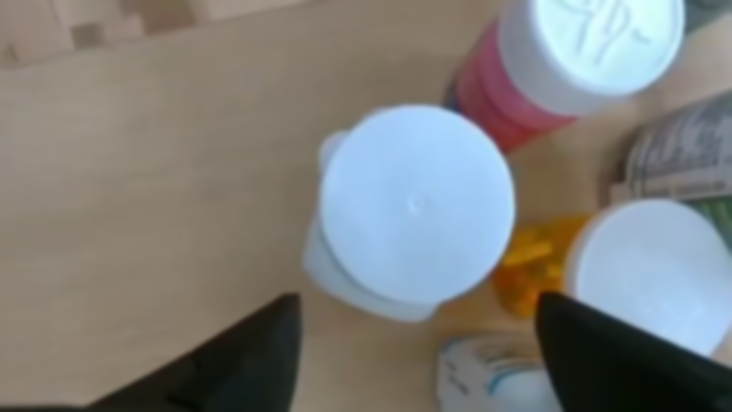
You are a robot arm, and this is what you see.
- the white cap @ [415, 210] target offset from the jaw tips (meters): 0.004 left; 0.028 up; 0.009 back
